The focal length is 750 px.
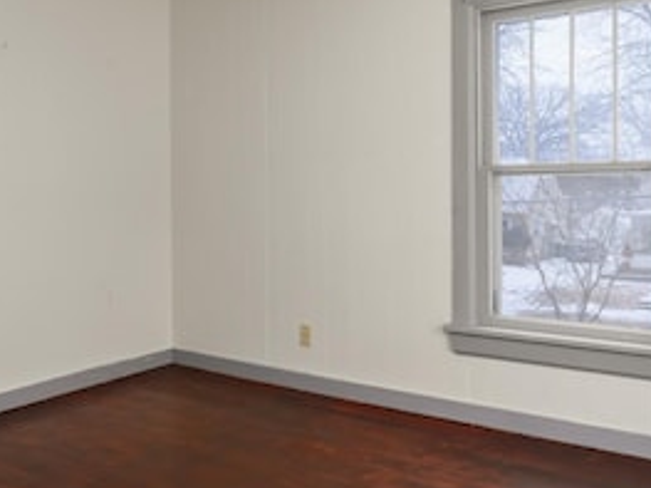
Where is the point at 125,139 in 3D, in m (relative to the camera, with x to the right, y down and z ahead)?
(-1.32, -0.70, 4.93)

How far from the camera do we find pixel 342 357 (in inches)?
175

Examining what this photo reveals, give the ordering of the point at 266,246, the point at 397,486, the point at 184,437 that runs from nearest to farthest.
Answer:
the point at 397,486 → the point at 184,437 → the point at 266,246

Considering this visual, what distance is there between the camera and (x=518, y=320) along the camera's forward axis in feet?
12.6

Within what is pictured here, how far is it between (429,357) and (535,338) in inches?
25.1

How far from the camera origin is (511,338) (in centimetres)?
376

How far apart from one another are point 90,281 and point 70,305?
197 mm

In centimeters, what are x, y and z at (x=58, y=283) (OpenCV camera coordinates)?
(-160, 23, 459)

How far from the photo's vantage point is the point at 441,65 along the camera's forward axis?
12.8ft

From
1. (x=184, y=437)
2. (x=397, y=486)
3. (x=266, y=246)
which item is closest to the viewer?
(x=397, y=486)

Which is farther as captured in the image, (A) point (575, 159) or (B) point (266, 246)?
(B) point (266, 246)

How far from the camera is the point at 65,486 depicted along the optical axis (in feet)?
10.8

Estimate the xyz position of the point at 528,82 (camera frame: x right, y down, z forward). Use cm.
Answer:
(104, -83, 374)

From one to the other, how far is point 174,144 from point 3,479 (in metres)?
2.53

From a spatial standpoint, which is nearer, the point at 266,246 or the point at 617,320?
the point at 617,320

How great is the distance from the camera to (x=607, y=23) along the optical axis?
11.3 feet

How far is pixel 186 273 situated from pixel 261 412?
53.7 inches

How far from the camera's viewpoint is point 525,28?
3.73 metres

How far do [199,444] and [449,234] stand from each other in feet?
5.39

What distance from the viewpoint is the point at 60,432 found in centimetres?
397

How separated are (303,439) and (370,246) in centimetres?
113

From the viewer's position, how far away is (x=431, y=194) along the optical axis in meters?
4.01
